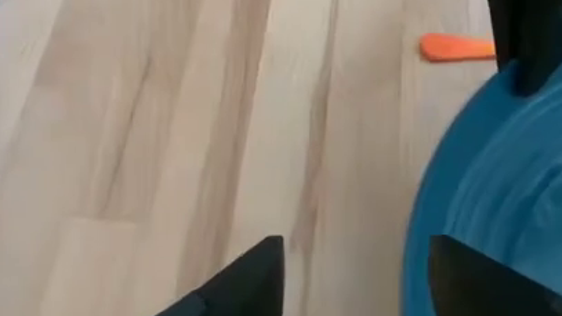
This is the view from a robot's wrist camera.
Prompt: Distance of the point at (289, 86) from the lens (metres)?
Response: It's about 0.29 metres away.

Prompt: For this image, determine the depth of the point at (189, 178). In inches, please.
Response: I'd say 10 inches.

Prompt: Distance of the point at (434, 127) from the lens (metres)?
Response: 0.27 metres from the camera.

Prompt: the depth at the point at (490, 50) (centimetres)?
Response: Maybe 29 centimetres.

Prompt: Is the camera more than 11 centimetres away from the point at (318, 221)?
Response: Yes.

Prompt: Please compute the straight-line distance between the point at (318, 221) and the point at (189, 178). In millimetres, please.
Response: Around 79 millimetres, point to point.

